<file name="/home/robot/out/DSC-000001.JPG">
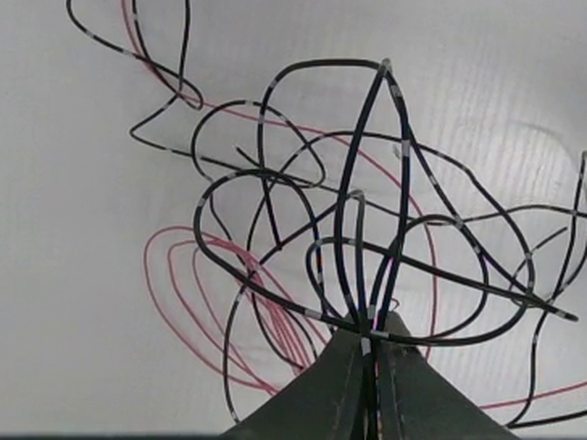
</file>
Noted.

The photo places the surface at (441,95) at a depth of 26.7 cm.
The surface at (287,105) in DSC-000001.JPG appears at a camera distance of 27.5 cm.
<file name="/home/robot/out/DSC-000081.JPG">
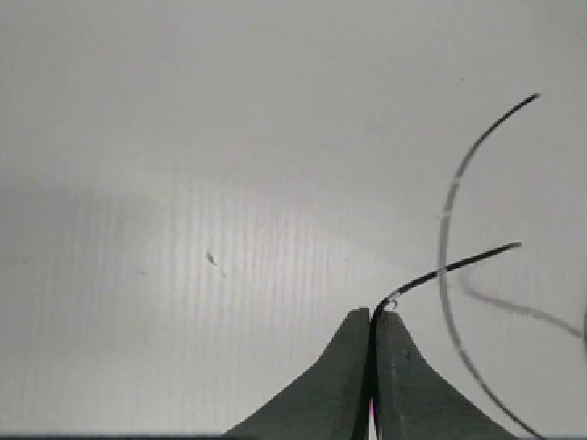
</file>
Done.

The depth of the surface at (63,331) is 30.6 cm.
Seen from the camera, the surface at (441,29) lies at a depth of 36.4 cm.
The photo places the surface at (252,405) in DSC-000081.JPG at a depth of 33.7 cm.
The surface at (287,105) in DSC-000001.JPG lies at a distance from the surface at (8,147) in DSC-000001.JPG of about 12.2 cm.
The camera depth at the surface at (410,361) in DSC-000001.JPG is 10.5 cm.
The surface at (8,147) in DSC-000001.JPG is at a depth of 29.2 cm.
